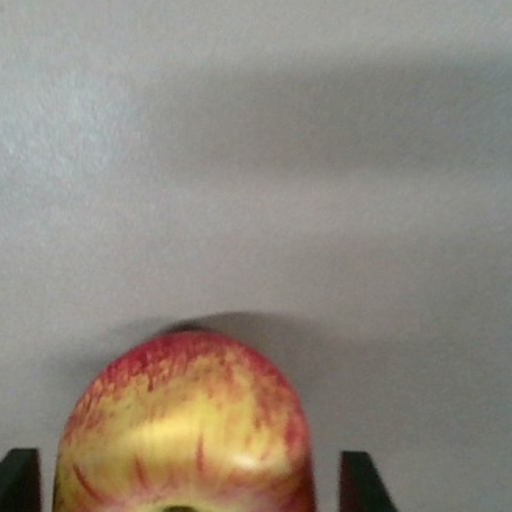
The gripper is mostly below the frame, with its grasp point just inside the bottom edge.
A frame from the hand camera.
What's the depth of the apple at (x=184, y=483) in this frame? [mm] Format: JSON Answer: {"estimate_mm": 134}
